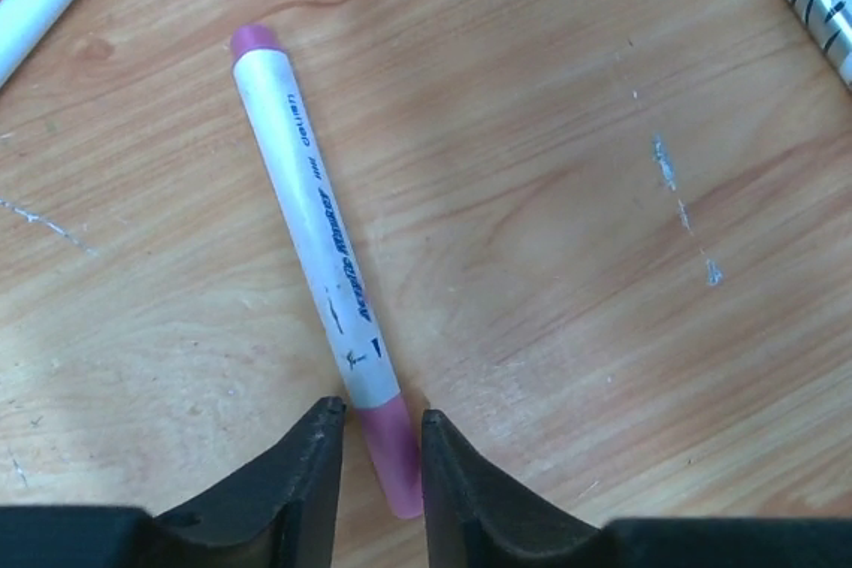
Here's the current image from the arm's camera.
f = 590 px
[INFO] the white pen at (272, 99) grasp width: 0.013 m.
[INFO] the white pen at (272, 99) distance to camera: 0.133 m.
[INFO] real length of the white pen at (272, 99): 0.127 m.
